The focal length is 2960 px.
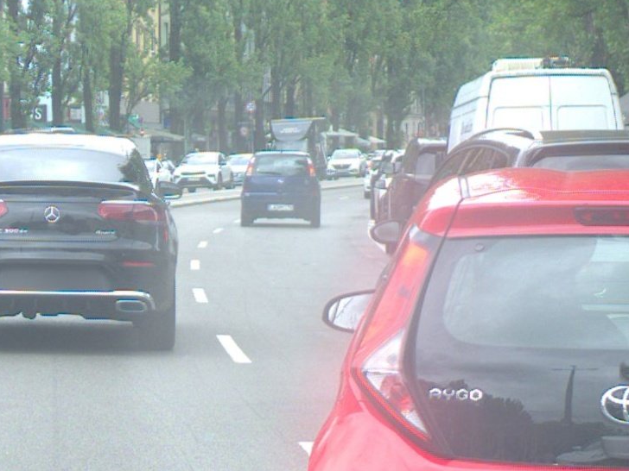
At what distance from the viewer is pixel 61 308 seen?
2094 cm

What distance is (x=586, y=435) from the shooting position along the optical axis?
6.94 metres

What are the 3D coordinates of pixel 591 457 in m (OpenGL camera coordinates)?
(0.65, -0.52, -7.01)

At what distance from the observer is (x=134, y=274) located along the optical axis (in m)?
21.0

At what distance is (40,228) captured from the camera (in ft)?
68.8

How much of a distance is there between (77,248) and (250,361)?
1487 mm

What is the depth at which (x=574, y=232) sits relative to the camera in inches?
287

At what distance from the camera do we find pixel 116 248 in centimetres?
2093

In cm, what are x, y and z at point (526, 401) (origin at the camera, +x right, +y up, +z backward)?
(50, -39, -711)

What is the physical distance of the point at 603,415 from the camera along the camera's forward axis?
279 inches

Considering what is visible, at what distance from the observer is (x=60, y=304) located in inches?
827

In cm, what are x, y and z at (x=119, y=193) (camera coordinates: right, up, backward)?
(-138, 30, -2096)

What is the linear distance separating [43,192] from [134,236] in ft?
2.36

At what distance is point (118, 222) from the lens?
21.1 meters
